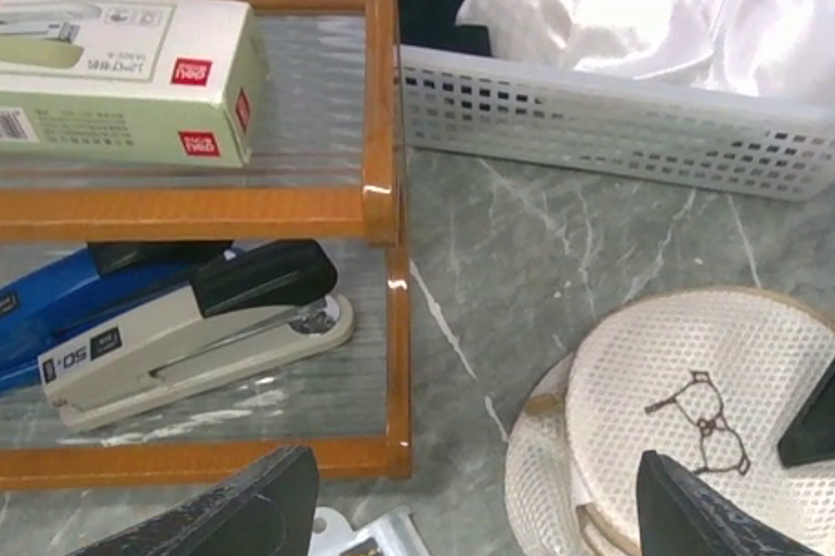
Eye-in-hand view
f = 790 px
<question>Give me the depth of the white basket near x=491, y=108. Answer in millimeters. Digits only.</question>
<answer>446</answer>
